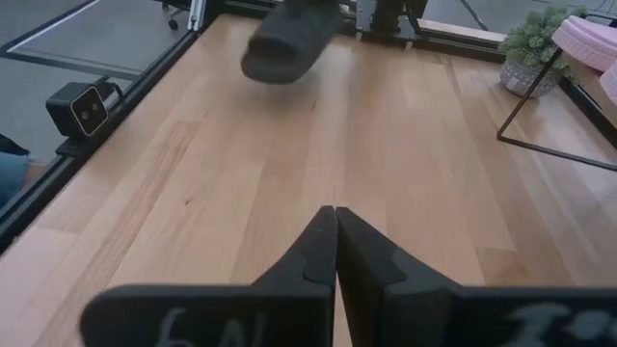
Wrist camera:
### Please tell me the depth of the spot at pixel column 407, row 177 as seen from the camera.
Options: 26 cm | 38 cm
38 cm

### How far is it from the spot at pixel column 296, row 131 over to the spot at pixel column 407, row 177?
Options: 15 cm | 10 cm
15 cm

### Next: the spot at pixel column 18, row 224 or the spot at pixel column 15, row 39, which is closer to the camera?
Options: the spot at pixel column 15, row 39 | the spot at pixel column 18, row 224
the spot at pixel column 18, row 224

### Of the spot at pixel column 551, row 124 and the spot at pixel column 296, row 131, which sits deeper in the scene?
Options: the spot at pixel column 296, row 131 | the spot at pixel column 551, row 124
the spot at pixel column 551, row 124

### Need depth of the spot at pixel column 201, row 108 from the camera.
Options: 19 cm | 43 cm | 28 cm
43 cm

